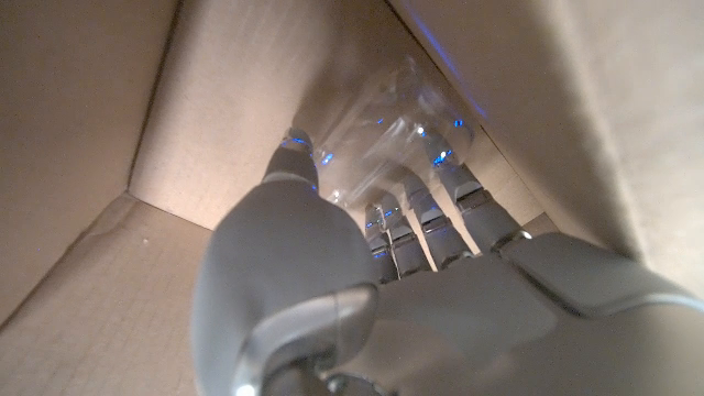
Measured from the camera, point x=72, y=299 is 134 mm away.
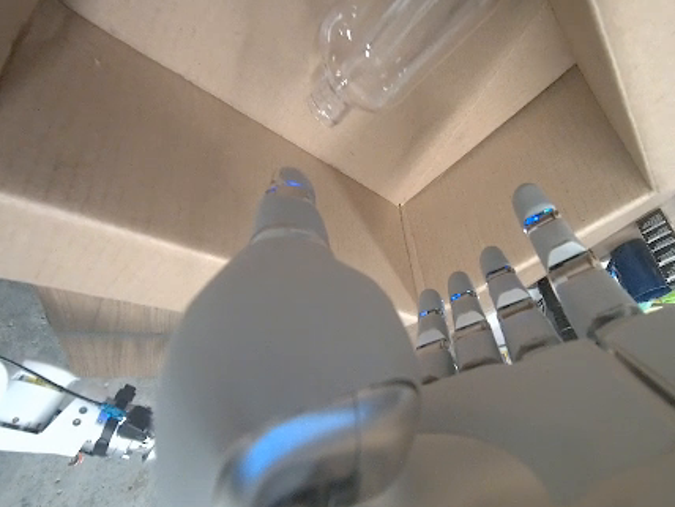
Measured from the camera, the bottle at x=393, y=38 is 252 mm away.
